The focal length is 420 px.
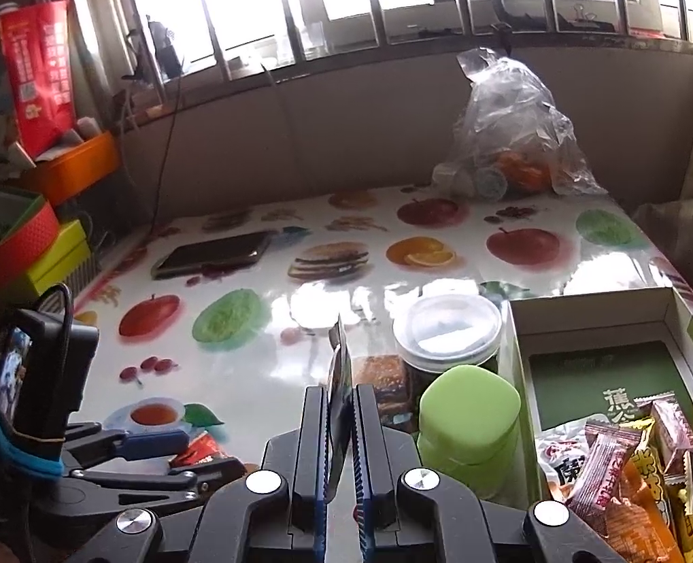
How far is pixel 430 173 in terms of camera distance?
662mm

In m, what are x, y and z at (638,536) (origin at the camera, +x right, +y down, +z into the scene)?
(0.140, 0.119, 0.134)

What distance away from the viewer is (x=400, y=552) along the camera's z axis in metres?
0.063

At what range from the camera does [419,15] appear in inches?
23.34

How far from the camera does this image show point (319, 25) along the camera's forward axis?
1.996 feet

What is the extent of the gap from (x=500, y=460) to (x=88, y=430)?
260mm

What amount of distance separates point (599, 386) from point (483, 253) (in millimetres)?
215

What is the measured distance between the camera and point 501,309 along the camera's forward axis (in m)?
0.350

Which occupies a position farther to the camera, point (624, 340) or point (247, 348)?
point (247, 348)

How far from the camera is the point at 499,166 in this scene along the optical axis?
51.9 cm

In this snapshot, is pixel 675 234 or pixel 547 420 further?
pixel 675 234

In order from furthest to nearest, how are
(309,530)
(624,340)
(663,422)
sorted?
(624,340) → (663,422) → (309,530)

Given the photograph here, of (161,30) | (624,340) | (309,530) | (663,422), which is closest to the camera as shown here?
(309,530)

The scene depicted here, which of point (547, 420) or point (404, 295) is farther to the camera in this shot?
point (404, 295)

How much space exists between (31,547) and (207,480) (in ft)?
0.368

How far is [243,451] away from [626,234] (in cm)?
44.5

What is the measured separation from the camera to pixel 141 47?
2.127ft

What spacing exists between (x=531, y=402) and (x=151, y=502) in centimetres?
23.7

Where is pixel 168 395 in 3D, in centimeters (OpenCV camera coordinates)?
(-15.7, 10.1, 33.9)

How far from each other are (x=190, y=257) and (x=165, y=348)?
0.200 m

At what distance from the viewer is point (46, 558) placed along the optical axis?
0.399ft

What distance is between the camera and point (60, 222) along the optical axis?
0.596 meters

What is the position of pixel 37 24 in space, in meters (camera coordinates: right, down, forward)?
(-0.553, -0.472, 0.493)
